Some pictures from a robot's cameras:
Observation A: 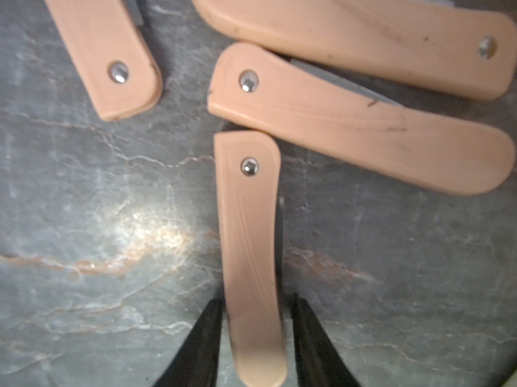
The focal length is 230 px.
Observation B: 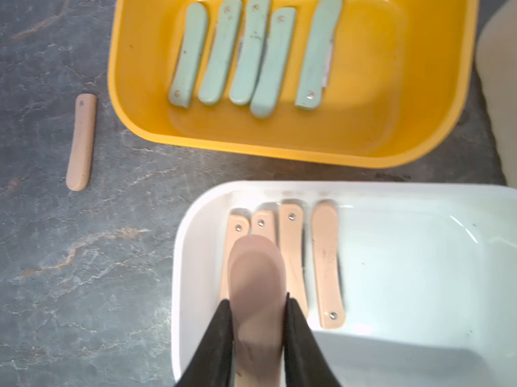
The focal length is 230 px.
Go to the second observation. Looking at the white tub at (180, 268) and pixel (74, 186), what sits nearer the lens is the white tub at (180, 268).
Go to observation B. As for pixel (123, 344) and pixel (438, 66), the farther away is pixel (123, 344).
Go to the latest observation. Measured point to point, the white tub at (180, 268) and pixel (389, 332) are 181 mm apart.
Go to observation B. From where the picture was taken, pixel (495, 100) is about 175 mm away.
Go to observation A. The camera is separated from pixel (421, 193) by 85 mm.
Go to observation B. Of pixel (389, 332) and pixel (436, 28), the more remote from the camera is pixel (389, 332).
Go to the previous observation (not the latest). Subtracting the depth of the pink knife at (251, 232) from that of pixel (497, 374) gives 32 mm.
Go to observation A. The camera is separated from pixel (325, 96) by 68 mm.
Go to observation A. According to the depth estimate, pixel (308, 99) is 68 mm from the camera.
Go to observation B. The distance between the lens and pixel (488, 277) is 188 mm.
